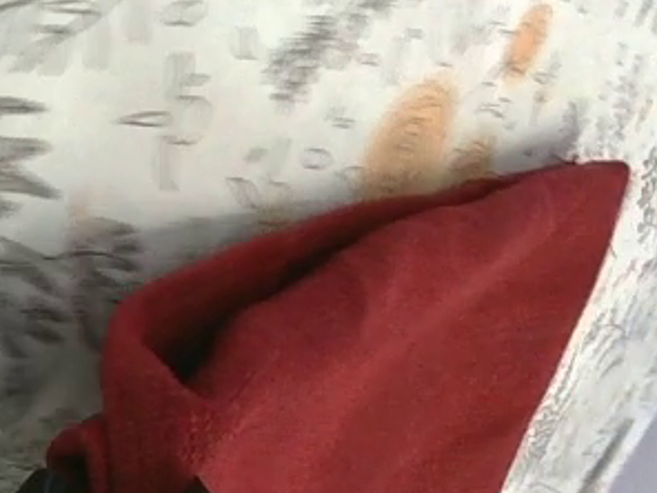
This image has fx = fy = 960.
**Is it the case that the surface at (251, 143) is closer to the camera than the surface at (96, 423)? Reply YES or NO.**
NO

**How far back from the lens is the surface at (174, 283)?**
Around 6.3 in

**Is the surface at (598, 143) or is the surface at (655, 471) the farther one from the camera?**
The surface at (655, 471)

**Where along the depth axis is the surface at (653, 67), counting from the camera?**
Around 14.6 in

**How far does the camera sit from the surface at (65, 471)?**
Around 5.2 in

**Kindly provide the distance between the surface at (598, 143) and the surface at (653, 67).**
Around 1.5 in

